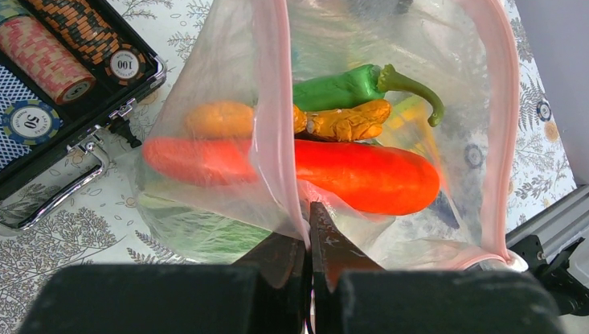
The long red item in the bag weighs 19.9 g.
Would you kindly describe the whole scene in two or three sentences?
An open, see-through bag with pinkish edges holds a long red pepper-like item, a green one with a curled stem, and a wrinkled orange item, among other things. To the left is an open black case with a metal handle and stacks of orange, pink and blue poker chips. Everything rests on a white cloth with a botanical print, and a dark gripper reaches in from the bottom.

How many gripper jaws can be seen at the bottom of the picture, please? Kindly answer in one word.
Two

Which has more distance from the camera: pixel (273, 237) or the red chili located at (366, 175)? Reply in plain English.
Looks like the red chili located at (366, 175).

Which one is less deep in the scene, pixel (164, 16) or pixel (45, 37)? Reply in plain English.
That's pixel (45, 37).

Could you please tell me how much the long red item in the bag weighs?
The long red item weighs 19.9 g.

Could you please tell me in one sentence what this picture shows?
A clear plastic bag holding colourful vegetable-shaped items lies on a patterned surface beside a case of poker chips, with dark gripper jaws in front of it.

